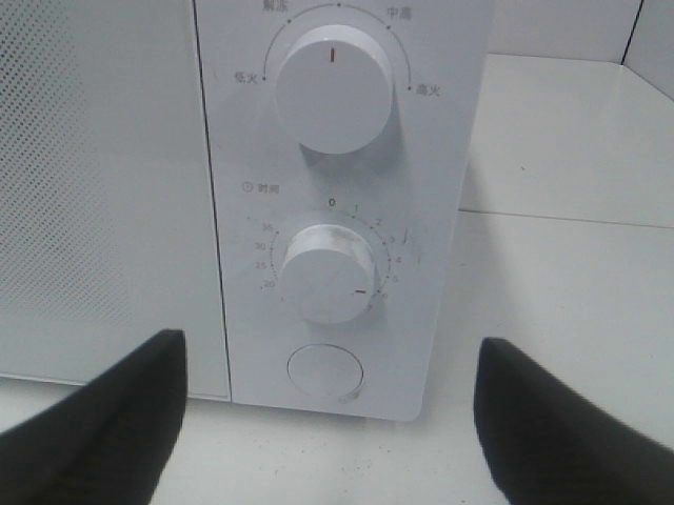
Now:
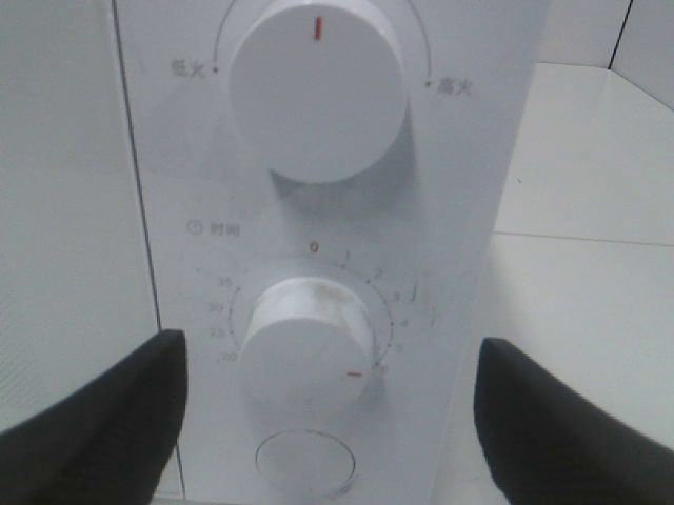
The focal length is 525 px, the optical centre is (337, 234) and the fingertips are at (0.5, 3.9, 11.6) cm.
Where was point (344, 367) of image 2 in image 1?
[353, 286]
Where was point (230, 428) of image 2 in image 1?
[268, 341]
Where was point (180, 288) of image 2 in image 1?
[235, 232]
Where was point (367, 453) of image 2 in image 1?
[372, 364]
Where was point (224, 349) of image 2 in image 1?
[266, 278]
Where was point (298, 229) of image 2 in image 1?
[321, 189]
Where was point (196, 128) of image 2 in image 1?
[250, 117]
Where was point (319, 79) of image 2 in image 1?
[333, 86]
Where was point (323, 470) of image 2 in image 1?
[339, 378]
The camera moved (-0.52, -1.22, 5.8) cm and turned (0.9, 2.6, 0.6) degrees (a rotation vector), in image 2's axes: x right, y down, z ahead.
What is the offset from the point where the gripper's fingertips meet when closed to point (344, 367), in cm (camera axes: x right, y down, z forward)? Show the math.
In image 1: (353, 286)
Lens distortion: small
With the camera's turn undone = (353, 286) rotated by (-0.9, -2.6, -0.6) degrees = (330, 294)
Parallax in y = 294 - 367 = -73 px
Pixels from centre = 294 - 234 = 60 px
Depth = (focal length · move down - pixels from centre · move ahead) / parallax = (525 · (-1.22) - 60 · 5.8) / (-73) = (-640.5 - 348) / (-73) = -988.5 / (-73) = 13.5 cm
Right of the camera = (x - centre x) · depth / focal length = (344 - 337) · 13.5 / 525 = 0.2 cm
Down from the camera = (y - centre y) · depth / focal length = (367 - 234) · 13.5 / 525 = 3.4 cm
From the fingertips = (right, down, depth) - fingertips = (0.2, 3.4, 13.5) - (0.5, 3.9, 11.6) = (-0.3, -0.5, 1.9) cm
Would the fingertips close on that exact spot? no
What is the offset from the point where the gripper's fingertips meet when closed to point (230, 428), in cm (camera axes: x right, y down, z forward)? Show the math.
In image 1: (268, 341)
Lens distortion: small
With the camera's turn undone = (268, 341) rotated by (-0.9, -2.6, -0.6) degrees = (245, 351)
Parallax in y = 351 - 428 = -77 px
Pixels from centre = 351 - 234 = 117 px
Depth = (focal length · move down - pixels from centre · move ahead) / parallax = (525 · (-1.22) - 117 · 5.8) / (-77) = (-640.5 - 678.6) / (-77) = -1319.1 / (-77) = 17.1 cm
Right of the camera = (x - centre x) · depth / focal length = (230 - 337) · 17.1 / 525 = -3.5 cm
Down from the camera = (y - centre y) · depth / focal length = (428 - 234) · 17.1 / 525 = 6.3 cm
From the fingertips = (right, down, depth) - fingertips = (-3.5, 6.3, 17.1) - (0.5, 3.9, 11.6) = (-4.0, 2.4, 5.5) cm
Would the fingertips close on that exact spot? no
